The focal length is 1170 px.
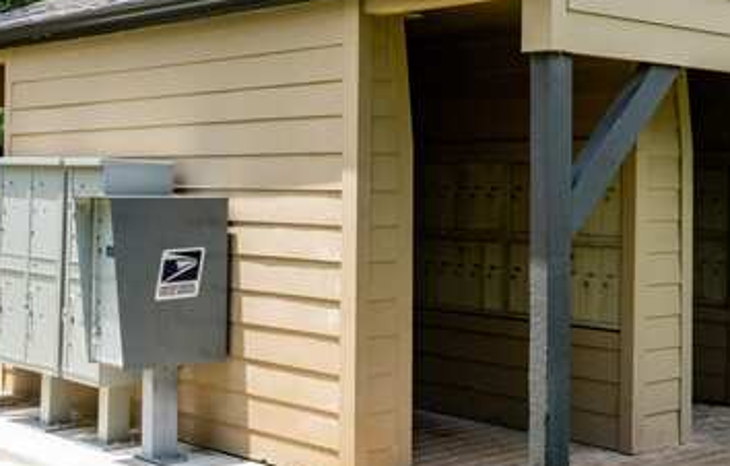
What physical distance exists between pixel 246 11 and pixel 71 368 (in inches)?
84.8

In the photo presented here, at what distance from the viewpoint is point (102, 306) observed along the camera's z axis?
6141 millimetres

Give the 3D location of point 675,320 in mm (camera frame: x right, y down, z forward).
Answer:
(1769, 503, 6577)

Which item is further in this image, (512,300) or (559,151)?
(512,300)

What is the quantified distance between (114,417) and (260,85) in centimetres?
200

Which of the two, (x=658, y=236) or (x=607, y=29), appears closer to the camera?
(x=607, y=29)

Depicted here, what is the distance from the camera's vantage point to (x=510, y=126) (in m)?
7.17

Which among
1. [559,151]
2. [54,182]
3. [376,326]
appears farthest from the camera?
[54,182]

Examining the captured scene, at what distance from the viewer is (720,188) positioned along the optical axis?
7.70 meters

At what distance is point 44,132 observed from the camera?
7890 mm

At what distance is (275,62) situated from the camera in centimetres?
603

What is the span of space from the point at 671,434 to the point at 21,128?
4.69m

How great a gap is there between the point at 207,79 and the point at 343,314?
1.68 m

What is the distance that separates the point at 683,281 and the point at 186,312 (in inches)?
109

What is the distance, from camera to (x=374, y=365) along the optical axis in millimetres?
5696

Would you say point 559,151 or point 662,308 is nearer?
point 559,151

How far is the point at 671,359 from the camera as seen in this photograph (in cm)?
656

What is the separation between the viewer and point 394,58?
5688 mm

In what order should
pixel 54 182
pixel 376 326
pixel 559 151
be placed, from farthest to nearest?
1. pixel 54 182
2. pixel 376 326
3. pixel 559 151

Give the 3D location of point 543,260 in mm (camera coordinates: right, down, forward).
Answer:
(733, 115, 4787)

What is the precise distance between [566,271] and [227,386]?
7.56 ft

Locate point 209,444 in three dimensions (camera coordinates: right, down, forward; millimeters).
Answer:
(-836, 1145, 6522)

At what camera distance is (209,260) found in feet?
20.5
